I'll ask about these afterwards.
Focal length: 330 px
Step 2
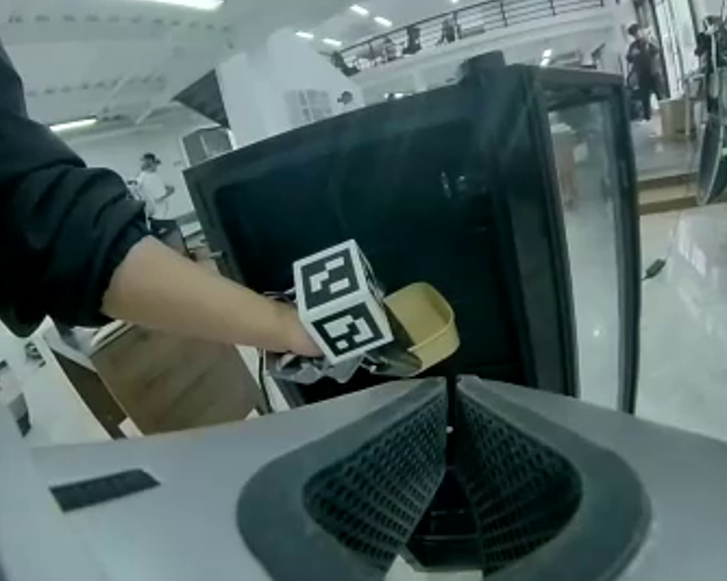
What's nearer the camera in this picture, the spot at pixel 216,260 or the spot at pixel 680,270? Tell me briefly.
The spot at pixel 216,260 sits closer.
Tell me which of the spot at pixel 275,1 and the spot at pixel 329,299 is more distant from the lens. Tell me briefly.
My answer is the spot at pixel 275,1.
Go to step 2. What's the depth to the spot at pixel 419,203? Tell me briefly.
About 40.1 centimeters from the camera.
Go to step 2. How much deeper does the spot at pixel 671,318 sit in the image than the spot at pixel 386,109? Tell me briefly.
My estimate is 82.4 centimeters.
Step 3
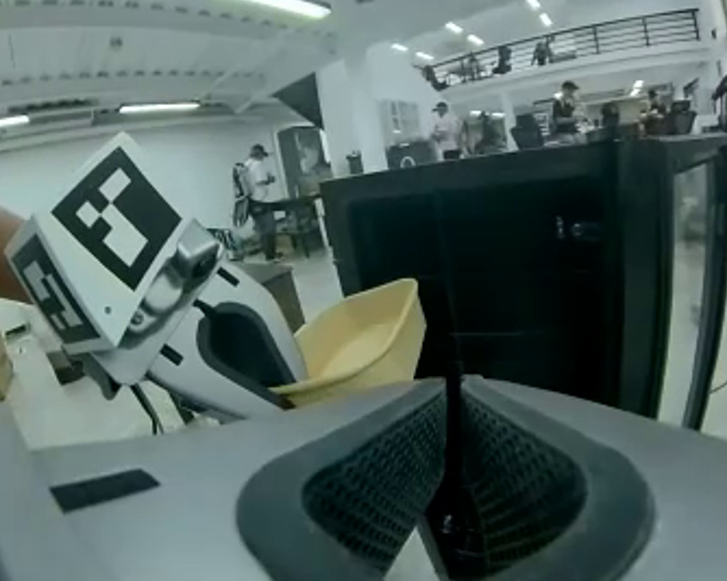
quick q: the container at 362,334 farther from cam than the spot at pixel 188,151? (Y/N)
N.
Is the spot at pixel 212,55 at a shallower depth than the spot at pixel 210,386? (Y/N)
N.
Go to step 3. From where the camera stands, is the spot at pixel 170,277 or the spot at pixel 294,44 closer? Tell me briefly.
The closer one is the spot at pixel 170,277.
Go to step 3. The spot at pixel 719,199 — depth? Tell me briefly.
The depth is 31.7 centimeters.
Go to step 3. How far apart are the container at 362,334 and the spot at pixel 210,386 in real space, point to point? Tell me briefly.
That's roughly 19.5 centimeters.
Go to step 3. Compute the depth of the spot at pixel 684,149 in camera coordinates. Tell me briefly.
It's roughly 19.6 centimeters from the lens.
